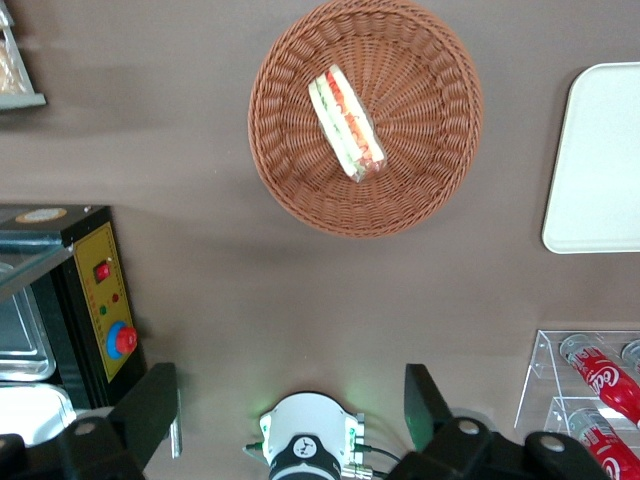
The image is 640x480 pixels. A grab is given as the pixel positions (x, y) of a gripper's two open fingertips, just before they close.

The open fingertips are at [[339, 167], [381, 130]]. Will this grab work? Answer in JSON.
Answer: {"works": true}

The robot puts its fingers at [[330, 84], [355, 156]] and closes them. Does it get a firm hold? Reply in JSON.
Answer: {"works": false, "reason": "finger_hits_object"}

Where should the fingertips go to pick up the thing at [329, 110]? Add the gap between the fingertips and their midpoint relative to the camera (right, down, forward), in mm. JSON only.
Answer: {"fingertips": [[327, 150], [378, 125]], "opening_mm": 65, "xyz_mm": [35, -125, 453]}

